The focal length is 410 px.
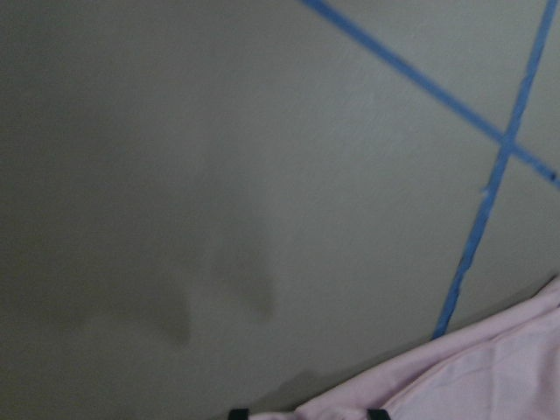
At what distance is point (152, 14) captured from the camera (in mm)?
213

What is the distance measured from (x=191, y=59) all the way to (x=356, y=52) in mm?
101

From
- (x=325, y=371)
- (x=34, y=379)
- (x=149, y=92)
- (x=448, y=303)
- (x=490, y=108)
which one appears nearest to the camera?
(x=34, y=379)

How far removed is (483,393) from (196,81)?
25.8cm

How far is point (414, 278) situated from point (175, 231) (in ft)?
0.482

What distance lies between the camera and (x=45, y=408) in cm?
18.3

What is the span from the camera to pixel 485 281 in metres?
0.269

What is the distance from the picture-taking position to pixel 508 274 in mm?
277

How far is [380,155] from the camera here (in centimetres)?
25.2

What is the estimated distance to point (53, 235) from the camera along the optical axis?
0.190 meters

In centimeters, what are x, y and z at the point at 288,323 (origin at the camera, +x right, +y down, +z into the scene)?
(0.4, 6.1, 22.4)

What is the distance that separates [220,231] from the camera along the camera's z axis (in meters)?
0.216

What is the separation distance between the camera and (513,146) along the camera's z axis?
0.944ft

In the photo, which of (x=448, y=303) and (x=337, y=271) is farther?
(x=448, y=303)

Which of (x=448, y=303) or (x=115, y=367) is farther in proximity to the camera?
(x=448, y=303)

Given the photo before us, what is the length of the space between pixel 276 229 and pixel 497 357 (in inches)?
6.78

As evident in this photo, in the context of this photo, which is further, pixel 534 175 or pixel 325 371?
pixel 534 175

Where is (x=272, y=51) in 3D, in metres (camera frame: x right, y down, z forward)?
(-0.005, -0.092, 0.233)

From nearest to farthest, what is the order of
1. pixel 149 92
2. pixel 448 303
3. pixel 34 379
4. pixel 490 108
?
pixel 34 379 → pixel 149 92 → pixel 448 303 → pixel 490 108

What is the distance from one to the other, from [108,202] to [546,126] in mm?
306

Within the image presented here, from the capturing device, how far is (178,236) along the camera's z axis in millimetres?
209

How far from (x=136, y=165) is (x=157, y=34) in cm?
7.1

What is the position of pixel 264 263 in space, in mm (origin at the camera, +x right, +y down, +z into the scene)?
(-9, 28, 223)
